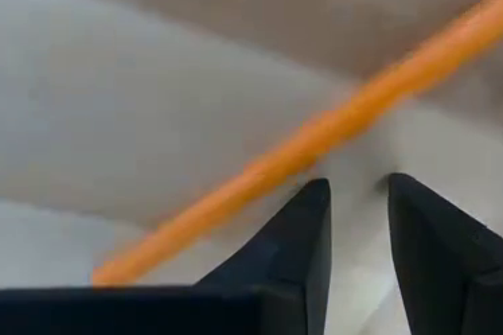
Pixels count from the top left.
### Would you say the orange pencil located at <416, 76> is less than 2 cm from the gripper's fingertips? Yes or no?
No.

